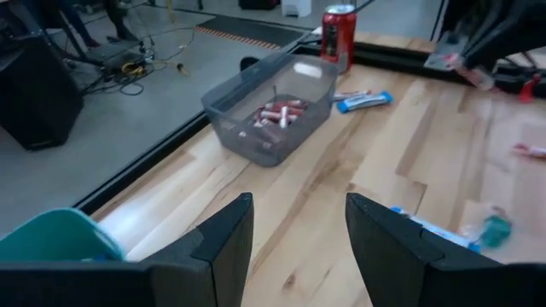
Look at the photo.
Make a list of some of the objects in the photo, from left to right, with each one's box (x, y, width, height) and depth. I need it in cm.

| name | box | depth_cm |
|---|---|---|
| black speaker box | [0, 37, 83, 113] | 183.4 |
| teal plastic bowl | [0, 209, 125, 52] | 28.4 |
| yellow cable | [121, 62, 24, 14] | 276.7 |
| black floor mat | [196, 16, 108, 33] | 308.5 |
| clear plastic container | [202, 53, 136, 114] | 47.0 |
| red soda can | [321, 4, 36, 70] | 51.0 |

